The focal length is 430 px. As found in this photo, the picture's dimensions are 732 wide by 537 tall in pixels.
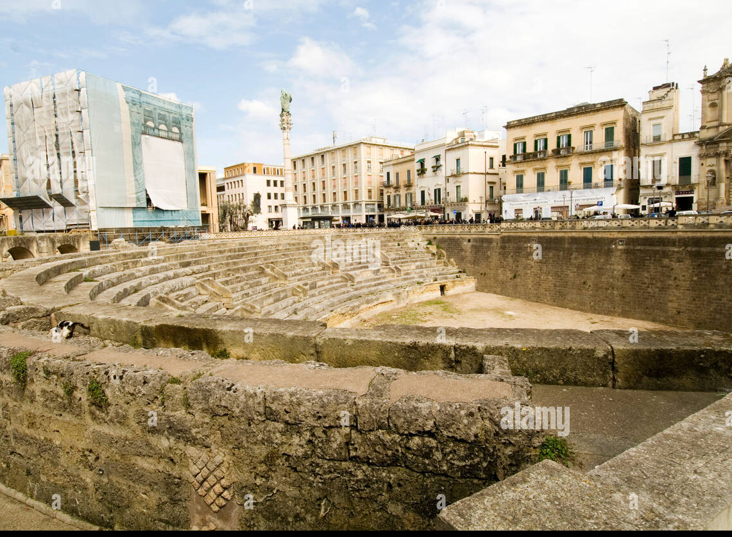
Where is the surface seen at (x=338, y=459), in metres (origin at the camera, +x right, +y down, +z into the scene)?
(-0.19, 1.28, 2.86)

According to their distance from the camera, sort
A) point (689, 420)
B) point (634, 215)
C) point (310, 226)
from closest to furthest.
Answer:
point (689, 420) < point (634, 215) < point (310, 226)

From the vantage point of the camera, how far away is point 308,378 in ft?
10.9

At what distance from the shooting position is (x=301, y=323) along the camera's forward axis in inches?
218

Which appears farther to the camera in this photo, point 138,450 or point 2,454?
point 2,454

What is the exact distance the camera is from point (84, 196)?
26.4 meters

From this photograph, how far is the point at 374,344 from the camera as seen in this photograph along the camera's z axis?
475 cm

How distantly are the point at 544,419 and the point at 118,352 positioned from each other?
3673 millimetres

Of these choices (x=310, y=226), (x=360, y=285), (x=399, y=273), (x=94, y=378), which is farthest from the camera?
(x=310, y=226)

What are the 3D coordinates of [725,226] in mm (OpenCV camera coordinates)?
(14419, -1679, 18228)

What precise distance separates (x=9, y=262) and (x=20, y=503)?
1255cm

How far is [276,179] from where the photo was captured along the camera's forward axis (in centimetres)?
7443

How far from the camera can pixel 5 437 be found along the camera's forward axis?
3.89 metres

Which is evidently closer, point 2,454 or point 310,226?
point 2,454

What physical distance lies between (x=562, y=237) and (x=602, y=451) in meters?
21.7

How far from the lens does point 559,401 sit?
421 cm

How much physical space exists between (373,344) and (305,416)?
6.26 feet

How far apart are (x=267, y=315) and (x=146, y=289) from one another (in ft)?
11.0

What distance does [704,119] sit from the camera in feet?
93.2

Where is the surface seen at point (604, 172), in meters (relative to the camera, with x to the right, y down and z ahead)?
(16.91, -6.78, 32.02)

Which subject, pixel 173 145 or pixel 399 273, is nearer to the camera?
pixel 399 273

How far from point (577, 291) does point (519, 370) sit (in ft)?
65.4

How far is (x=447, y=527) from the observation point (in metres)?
1.86
